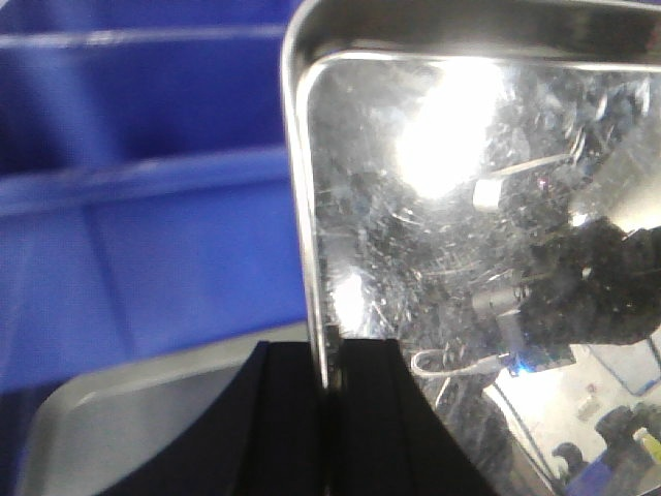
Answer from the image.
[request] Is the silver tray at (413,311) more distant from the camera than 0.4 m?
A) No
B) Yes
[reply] A
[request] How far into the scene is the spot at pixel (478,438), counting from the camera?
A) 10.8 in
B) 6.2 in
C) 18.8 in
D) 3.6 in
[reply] B
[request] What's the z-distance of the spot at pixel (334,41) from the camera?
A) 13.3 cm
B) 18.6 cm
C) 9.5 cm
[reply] A
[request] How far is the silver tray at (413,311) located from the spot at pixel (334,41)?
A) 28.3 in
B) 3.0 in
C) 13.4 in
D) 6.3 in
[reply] B
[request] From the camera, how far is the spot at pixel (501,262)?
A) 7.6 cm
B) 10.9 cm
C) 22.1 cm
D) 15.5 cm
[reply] D
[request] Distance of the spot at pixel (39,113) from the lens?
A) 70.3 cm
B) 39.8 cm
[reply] B
